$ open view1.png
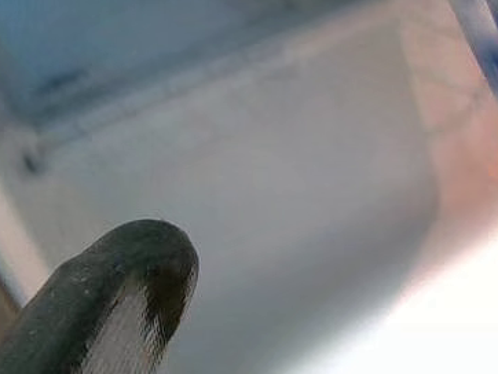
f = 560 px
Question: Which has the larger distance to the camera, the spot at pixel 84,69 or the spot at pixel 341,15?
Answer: The spot at pixel 84,69 is deeper.

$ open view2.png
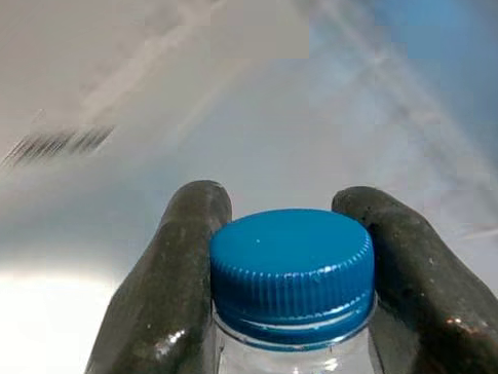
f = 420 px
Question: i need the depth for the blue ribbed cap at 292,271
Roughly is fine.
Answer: The depth is 0.06m.

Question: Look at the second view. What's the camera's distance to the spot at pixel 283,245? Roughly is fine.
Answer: Somewhere near 0.07m.

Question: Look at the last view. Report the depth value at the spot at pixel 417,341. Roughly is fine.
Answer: It's roughly 0.06m from the lens.

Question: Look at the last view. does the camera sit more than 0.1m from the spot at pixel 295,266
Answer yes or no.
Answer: no

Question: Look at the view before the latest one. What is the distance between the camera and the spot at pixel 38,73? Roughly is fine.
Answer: Estimated at 0.49m.

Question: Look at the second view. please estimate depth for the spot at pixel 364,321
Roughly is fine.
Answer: 0.07m, roughly.

